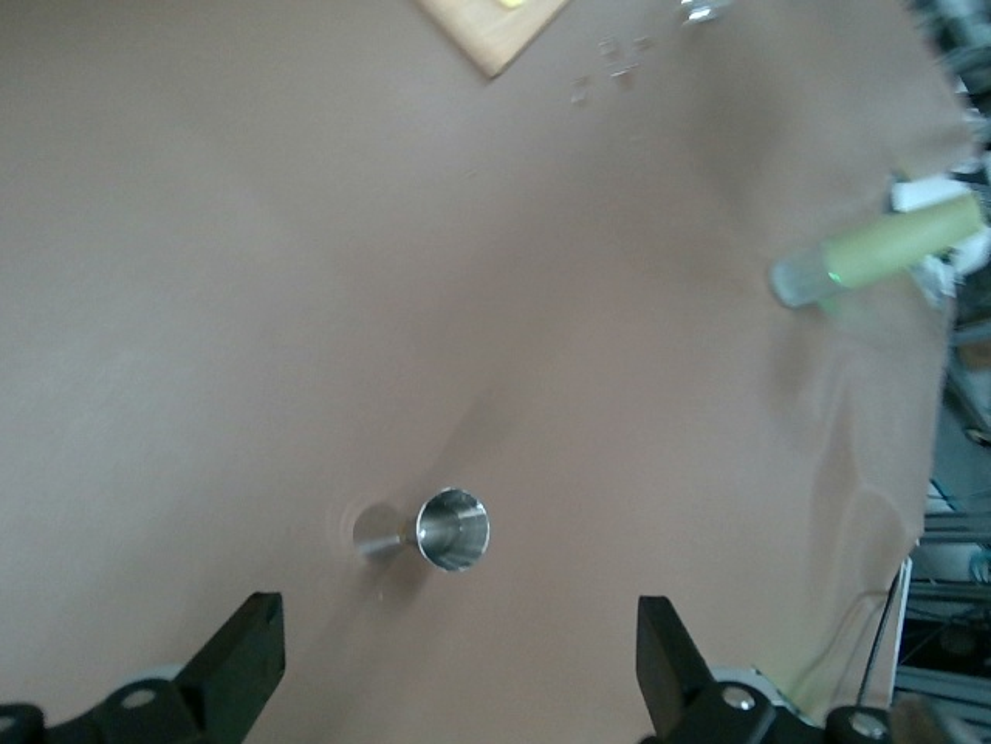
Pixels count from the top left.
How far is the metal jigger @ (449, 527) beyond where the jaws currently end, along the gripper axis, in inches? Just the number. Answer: 8.3
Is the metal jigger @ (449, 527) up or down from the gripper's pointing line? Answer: down
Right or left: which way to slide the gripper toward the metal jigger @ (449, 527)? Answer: left
